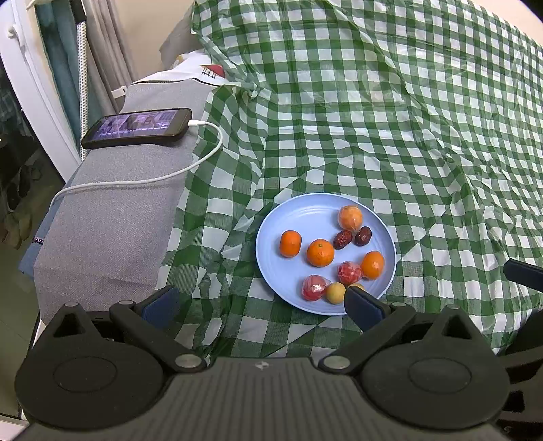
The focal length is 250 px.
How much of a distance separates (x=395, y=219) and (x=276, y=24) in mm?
531

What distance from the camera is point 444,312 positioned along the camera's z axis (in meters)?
0.075

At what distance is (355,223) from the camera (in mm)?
352

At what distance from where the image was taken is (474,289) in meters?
0.282

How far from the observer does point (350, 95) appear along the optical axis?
544 millimetres

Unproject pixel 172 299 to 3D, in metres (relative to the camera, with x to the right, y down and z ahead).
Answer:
(-0.049, 0.039, 0.123)

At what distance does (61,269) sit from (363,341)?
0.788ft

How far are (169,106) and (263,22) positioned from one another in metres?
0.359

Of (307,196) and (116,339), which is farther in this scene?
(307,196)

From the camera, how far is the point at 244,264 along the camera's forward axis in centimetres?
34.8

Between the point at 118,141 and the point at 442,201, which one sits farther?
the point at 442,201

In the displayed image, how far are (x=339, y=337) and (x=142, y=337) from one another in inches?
10.46

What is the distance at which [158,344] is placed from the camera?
0.064 m

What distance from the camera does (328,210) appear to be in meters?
0.393

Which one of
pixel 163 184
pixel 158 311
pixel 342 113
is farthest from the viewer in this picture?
pixel 342 113

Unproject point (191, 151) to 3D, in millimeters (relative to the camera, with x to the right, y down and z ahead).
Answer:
(-97, -99, 316)

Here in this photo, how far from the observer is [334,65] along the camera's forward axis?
52.2 centimetres

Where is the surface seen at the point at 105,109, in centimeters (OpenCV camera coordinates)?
(-53.1, -38.9, 65.2)

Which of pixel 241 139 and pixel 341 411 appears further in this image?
pixel 241 139

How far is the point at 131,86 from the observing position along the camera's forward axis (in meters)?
0.380

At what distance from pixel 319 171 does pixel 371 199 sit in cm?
10.9

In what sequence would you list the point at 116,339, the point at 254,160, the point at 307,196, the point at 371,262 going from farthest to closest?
the point at 254,160
the point at 307,196
the point at 371,262
the point at 116,339

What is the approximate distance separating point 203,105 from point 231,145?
8.9 cm
